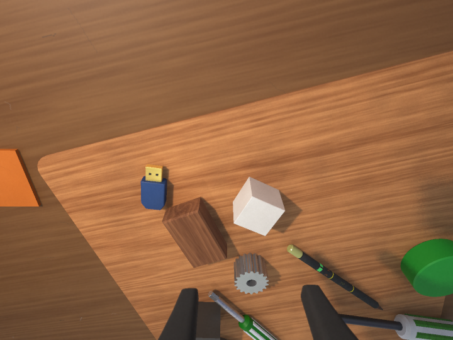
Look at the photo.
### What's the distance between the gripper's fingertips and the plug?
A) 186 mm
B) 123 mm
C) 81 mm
B)

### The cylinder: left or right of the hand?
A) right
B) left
A)

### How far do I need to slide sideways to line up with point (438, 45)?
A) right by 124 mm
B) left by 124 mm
A)

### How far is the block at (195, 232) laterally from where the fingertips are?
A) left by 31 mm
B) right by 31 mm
A)

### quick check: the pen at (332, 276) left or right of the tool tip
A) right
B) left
A)

